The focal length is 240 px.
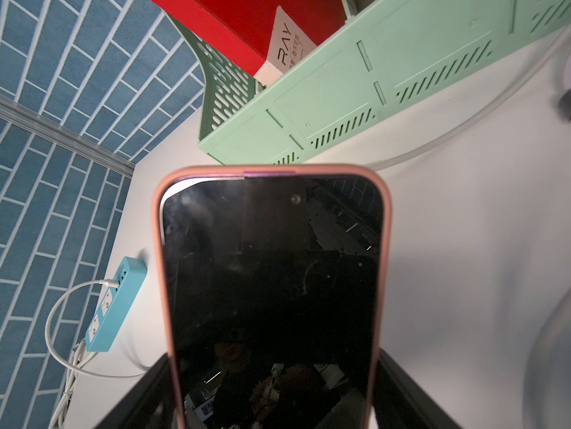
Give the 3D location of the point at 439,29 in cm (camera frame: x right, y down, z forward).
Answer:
(10.0, -11.3, 17.1)

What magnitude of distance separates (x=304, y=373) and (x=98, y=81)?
0.63m

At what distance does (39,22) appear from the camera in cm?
38.1

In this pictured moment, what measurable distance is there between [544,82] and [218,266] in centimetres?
23.2

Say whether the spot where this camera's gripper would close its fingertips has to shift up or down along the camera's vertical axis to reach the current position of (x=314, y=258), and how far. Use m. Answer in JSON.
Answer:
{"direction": "up", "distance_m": 0.041}

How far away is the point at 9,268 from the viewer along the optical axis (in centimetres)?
44.0

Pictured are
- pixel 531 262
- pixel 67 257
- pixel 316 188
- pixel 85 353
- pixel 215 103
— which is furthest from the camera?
pixel 67 257

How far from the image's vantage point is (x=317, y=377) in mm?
82

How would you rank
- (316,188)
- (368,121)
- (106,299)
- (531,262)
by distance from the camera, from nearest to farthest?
(316,188)
(531,262)
(368,121)
(106,299)

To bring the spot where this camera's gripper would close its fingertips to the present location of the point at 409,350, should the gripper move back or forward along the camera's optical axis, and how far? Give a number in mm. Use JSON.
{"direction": "forward", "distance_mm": 66}

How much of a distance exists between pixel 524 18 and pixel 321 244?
210 millimetres

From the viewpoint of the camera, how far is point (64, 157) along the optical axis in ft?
1.87

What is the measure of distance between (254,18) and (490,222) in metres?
0.21

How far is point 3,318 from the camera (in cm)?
41.7

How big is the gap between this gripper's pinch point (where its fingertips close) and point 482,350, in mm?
127

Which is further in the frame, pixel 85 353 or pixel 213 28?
pixel 85 353

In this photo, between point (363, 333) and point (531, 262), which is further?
point (531, 262)

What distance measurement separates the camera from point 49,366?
450 mm

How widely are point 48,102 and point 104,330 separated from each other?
0.49 m

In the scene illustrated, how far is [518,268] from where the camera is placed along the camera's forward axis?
0.479ft

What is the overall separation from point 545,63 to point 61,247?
79.1cm

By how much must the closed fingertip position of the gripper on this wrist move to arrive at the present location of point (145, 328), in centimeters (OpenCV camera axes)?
(-20.9, 11.0, 25.5)

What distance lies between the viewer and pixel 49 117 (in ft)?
1.76

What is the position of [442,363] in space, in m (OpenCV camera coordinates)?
(0.093, 0.083, 0.148)

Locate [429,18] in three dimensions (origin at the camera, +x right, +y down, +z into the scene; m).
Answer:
(0.090, -0.116, 0.165)

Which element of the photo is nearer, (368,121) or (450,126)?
(450,126)

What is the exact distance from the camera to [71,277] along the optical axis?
520mm
